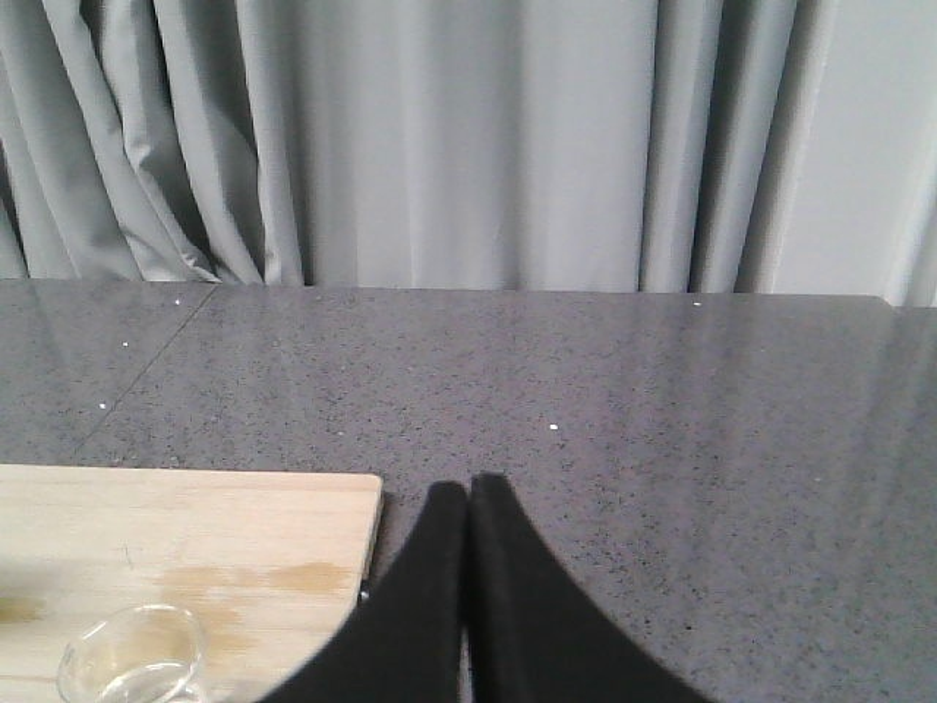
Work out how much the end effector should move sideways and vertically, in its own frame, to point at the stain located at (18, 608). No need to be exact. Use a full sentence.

The alignment correction needed for the stain located at (18, 608) in the gripper frame is 22 centimetres to the left and 18 centimetres down.

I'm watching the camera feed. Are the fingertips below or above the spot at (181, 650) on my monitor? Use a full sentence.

In the picture, the fingertips are above the spot at (181, 650).

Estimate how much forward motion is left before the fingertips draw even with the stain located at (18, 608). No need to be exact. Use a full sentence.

For the fingertips to be even with the stain located at (18, 608), the arm must advance 19 centimetres.

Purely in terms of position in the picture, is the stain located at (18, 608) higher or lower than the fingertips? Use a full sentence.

The stain located at (18, 608) is lower in the picture.

